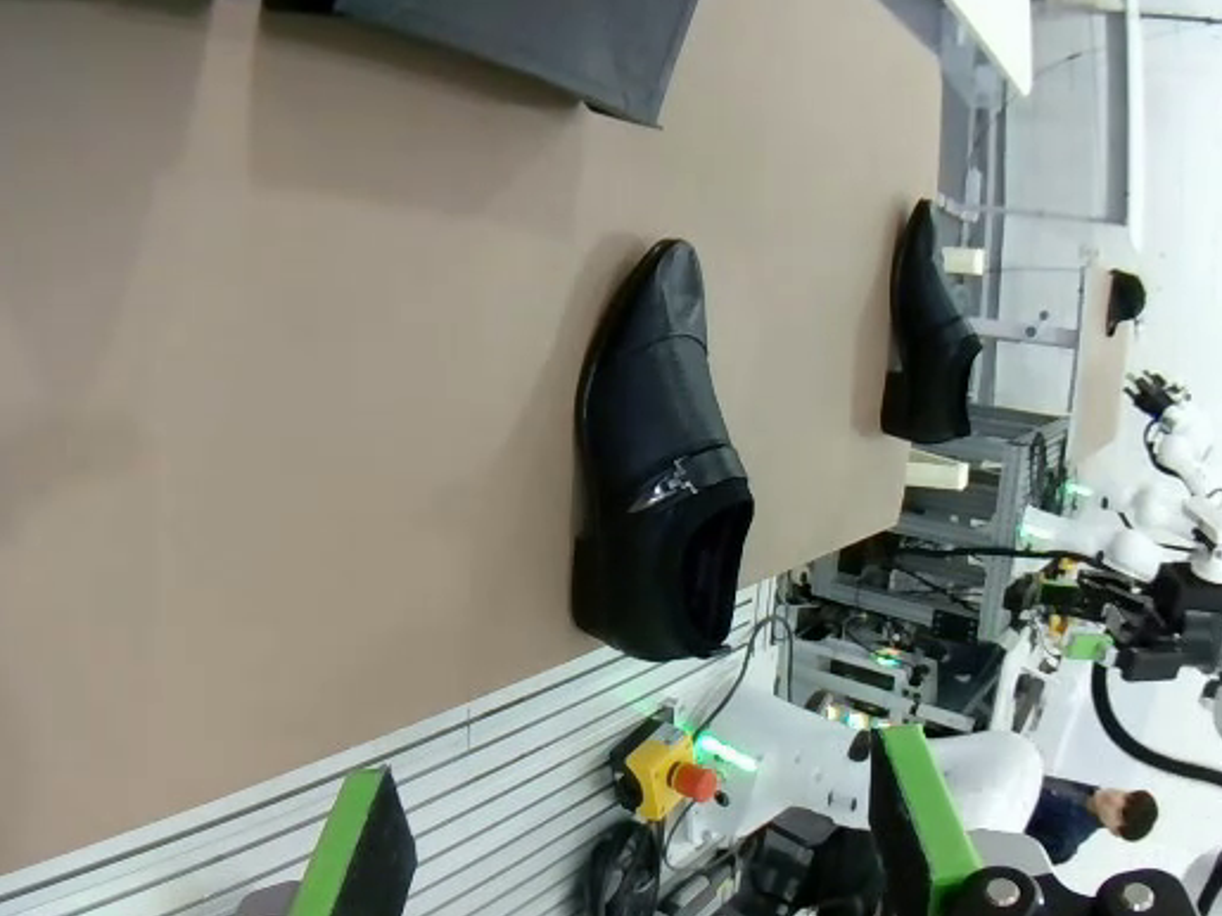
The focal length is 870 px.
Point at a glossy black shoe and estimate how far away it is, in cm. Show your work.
Location: (660, 471)
Edge pixels: (660, 660), (671, 240)
Size in pixels = √((671 − 660)² + (660 − 240)²) = 420 px
Actual size ≈ 26.7 cm
Distance = focal length × actual size ÷ size in pixels = 870 × 26.7 ÷ 420 = 55.3 cm
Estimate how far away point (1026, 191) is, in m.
3.607
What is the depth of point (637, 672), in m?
0.908
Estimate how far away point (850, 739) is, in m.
0.945
